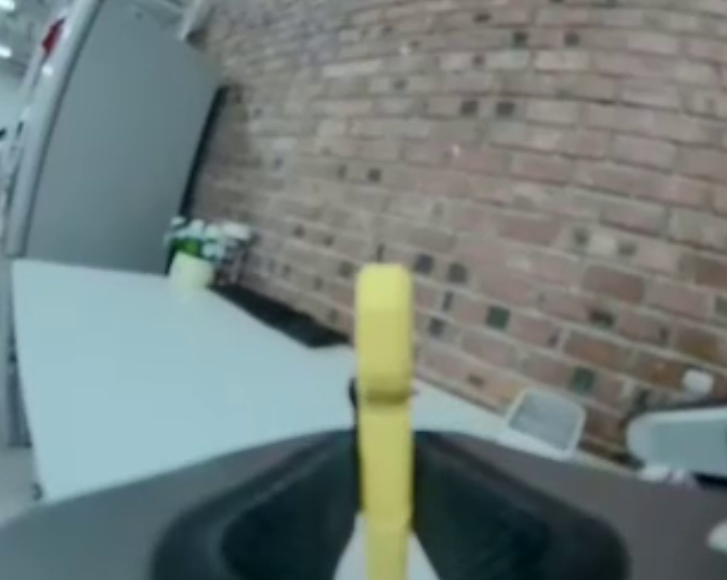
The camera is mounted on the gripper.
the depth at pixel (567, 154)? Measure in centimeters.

56.3 centimeters

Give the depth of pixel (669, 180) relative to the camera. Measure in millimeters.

464 millimeters

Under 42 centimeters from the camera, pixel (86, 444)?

yes

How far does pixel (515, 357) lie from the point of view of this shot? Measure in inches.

24.0 inches

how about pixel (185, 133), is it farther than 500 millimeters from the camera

yes

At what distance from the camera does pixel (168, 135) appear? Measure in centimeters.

106.9 centimeters

